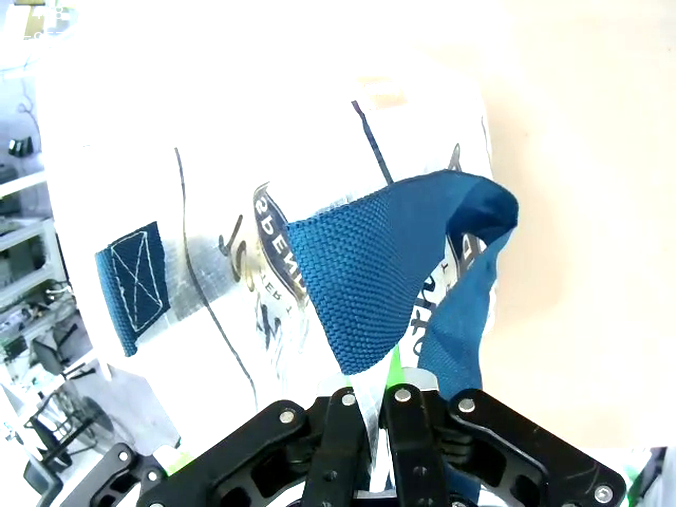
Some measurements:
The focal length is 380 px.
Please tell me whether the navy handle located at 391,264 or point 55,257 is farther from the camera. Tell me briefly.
That's point 55,257.
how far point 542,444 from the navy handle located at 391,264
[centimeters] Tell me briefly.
About 6.2 cm.
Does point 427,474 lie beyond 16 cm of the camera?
No
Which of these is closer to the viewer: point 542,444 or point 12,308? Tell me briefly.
The closer one is point 542,444.
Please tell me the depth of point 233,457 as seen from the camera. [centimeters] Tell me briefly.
That's 8.4 cm.
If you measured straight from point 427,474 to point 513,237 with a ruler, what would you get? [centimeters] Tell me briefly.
Around 32.3 cm, point to point.
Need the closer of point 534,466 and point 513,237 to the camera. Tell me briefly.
That's point 534,466.
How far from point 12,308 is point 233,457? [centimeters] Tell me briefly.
Estimated: 268.9 cm.
